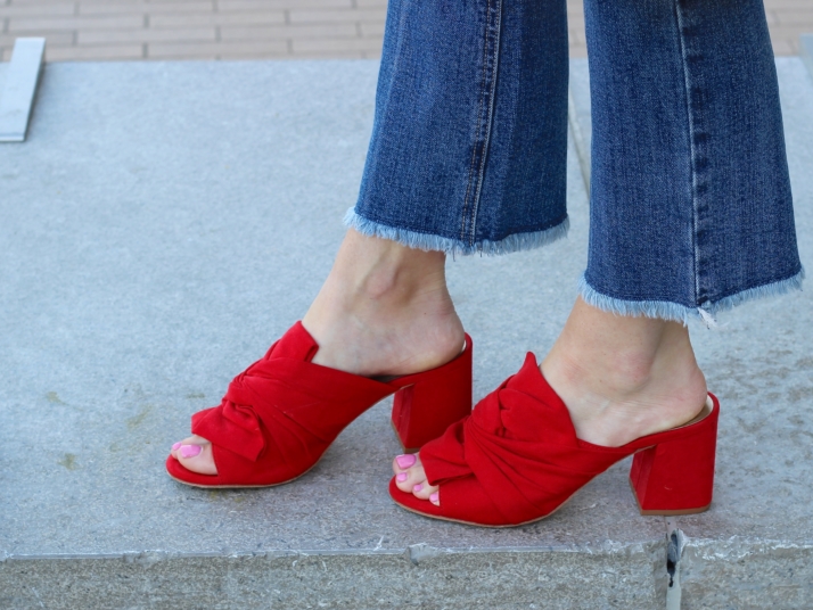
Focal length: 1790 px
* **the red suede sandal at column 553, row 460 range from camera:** 125 centimetres
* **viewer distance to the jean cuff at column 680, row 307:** 116 centimetres
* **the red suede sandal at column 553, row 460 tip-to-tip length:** 23 centimetres
